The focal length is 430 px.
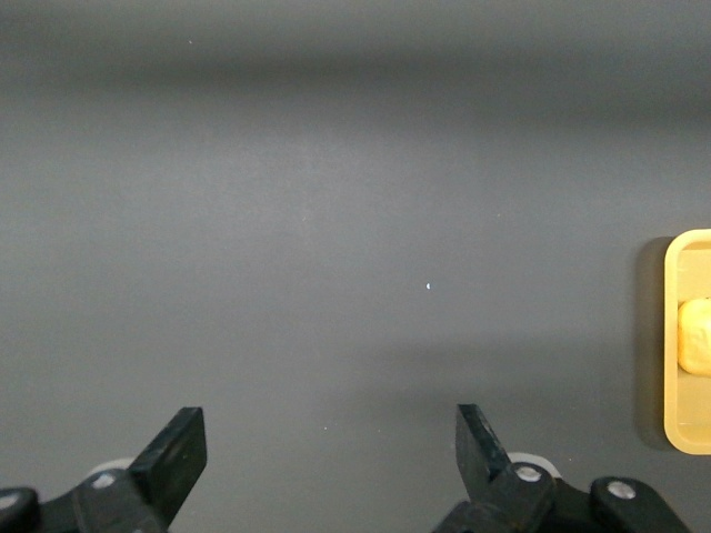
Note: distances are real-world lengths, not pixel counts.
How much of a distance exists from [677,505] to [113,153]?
82.9 centimetres

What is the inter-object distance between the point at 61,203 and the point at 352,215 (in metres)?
0.37

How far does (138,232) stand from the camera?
540 mm

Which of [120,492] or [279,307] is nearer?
[120,492]

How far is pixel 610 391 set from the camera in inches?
20.83

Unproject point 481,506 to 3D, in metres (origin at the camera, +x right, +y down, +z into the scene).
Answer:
(0.025, 0.048, 0.088)

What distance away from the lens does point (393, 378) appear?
53.8 cm

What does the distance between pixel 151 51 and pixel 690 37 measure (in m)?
0.65

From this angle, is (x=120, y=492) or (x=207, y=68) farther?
(x=207, y=68)

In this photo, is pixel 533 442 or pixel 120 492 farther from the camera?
pixel 533 442

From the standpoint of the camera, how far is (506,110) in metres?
0.52

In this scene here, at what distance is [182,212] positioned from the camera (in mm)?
537

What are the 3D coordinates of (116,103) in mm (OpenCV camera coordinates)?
(-303, -209, 533)

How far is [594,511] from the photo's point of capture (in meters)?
0.10

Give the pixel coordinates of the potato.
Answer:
(697,337)

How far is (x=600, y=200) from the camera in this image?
20.41 inches

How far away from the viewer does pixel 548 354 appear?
0.53m

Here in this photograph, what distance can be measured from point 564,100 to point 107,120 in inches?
22.19
